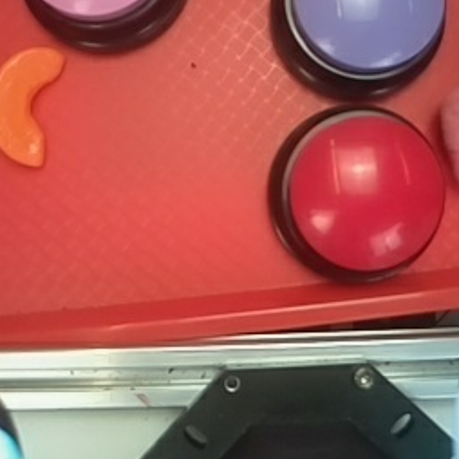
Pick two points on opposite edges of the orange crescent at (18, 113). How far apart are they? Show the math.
Physical size ≈ 5.6 cm
Edges: (10, 158), (32, 48)
Apparent size = √((32 - 10)² + (158 - 48)²) = 112 px
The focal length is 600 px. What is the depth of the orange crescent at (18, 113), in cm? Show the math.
Depth = focal length · physical size / apparent size = 600 · 5.6 / 112 = 30.0 cm
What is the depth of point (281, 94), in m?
0.304
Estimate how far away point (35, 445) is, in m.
0.288
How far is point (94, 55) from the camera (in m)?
0.303
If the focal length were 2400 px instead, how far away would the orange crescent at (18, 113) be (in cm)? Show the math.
Depth = focal length · physical size / apparent size = 2400 · 5.6 / 112 = 120.0 cm
